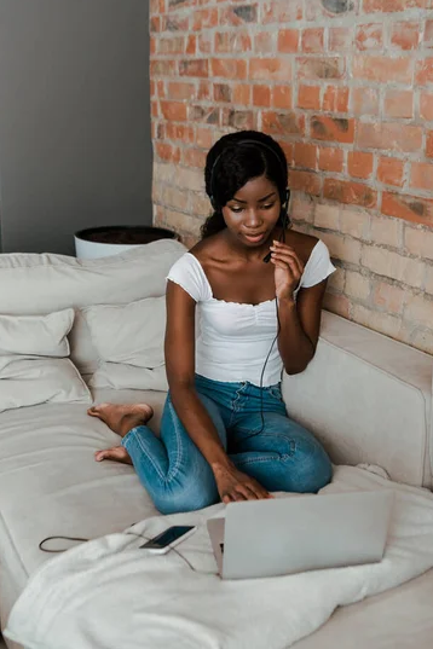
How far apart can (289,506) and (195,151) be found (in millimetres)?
2057

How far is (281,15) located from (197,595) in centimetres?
184

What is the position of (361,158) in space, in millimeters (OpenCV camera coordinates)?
(412, -473, 2275)

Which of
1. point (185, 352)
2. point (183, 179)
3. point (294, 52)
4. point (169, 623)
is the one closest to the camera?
point (169, 623)

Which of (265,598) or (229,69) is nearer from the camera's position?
(265,598)

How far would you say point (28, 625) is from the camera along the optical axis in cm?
146

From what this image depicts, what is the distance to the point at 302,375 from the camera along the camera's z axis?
2243 mm

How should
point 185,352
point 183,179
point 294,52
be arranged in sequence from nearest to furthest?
point 185,352
point 294,52
point 183,179

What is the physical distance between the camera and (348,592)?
1.49 metres

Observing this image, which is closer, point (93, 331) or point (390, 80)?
point (390, 80)

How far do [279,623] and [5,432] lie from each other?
1162 mm

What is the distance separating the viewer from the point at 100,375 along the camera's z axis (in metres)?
2.62

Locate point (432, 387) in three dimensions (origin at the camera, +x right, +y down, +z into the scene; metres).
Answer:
(0.49, 0.14, 1.82)

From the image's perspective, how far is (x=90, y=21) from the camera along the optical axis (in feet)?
10.9

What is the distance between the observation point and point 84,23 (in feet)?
10.9

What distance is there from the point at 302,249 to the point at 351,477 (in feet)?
2.20

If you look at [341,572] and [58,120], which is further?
[58,120]

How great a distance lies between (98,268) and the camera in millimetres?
2703

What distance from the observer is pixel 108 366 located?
264 cm

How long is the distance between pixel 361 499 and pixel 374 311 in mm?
985

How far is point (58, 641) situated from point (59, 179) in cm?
238

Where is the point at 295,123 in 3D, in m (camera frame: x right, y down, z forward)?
(0.25, -0.64, 2.53)

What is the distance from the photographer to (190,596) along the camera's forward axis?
145cm
